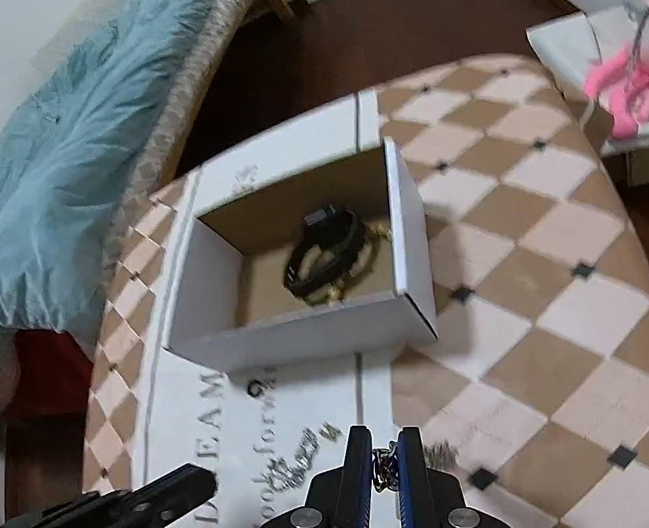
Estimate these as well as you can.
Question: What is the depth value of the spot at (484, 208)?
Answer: Approximately 28.0 cm.

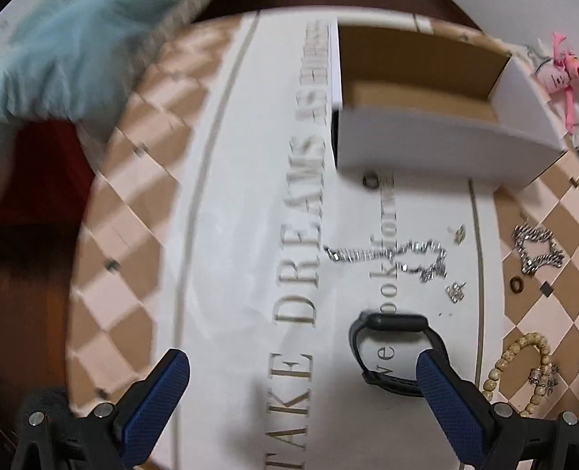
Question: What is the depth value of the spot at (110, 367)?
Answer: Approximately 18.1 cm.

